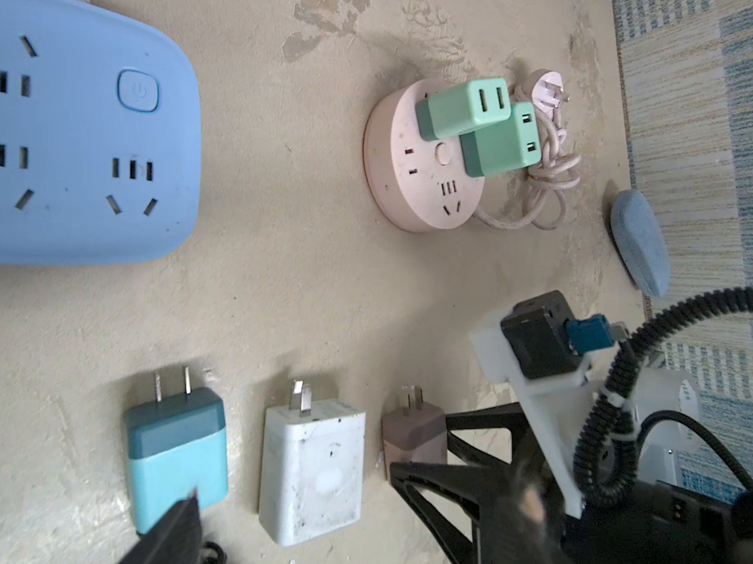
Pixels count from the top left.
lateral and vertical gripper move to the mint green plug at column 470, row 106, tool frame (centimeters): right 7.5; up 4.8
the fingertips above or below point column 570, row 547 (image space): above
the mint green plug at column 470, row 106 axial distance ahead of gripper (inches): 7.7
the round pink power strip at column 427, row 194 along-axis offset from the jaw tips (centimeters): 19.3
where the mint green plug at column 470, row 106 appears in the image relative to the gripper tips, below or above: above
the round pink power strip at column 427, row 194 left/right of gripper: right
